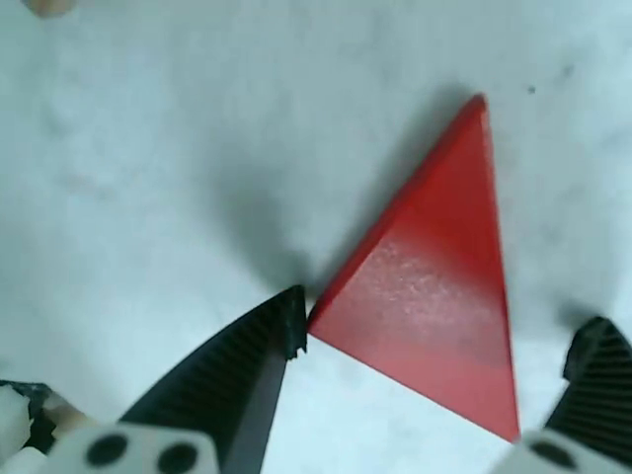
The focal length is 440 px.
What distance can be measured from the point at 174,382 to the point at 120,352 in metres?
0.061

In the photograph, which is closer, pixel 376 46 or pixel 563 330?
pixel 376 46

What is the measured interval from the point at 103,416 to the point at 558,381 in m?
0.150

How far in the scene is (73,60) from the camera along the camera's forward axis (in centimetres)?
9.5

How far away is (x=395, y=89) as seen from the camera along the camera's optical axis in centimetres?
8.8

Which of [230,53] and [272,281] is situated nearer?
[230,53]

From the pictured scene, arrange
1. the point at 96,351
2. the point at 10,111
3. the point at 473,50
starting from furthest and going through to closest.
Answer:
the point at 96,351
the point at 10,111
the point at 473,50

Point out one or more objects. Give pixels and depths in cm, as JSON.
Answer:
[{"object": "red triangle", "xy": [434, 276], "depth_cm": 10.3}]

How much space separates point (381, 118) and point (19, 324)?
0.131 metres

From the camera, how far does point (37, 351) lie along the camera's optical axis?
0.147 metres

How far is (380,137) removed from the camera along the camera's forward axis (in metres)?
0.093

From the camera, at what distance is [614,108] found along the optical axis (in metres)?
0.083

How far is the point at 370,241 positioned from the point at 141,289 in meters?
0.067

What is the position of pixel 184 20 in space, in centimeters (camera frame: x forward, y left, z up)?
(8.7, 2.8, 4.2)

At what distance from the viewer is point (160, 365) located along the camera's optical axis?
14.1cm

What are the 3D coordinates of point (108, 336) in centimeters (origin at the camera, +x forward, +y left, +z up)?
(13.8, 6.7, -3.0)

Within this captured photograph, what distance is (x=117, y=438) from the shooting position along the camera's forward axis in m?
0.074

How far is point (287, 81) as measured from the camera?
9.0 centimetres
